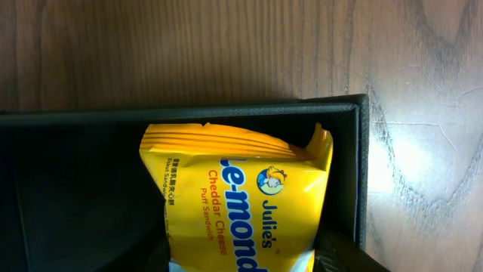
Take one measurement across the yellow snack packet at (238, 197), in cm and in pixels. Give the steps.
Physical size ≈ 4.7 cm
Edges: (164, 197), (323, 197)
Size in pixels = 323 - 164 = 159 px
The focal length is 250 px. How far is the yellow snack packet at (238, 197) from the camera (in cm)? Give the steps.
Distance from the camera = focal length · physical size / size in pixels = 250 · 4.7 / 159 = 7.4 cm
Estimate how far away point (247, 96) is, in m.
0.15
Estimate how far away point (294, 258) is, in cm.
7.5
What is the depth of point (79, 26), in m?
0.14
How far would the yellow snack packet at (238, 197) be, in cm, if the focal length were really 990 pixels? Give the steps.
Distance from the camera = focal length · physical size / size in pixels = 990 · 4.7 / 159 = 29.3 cm
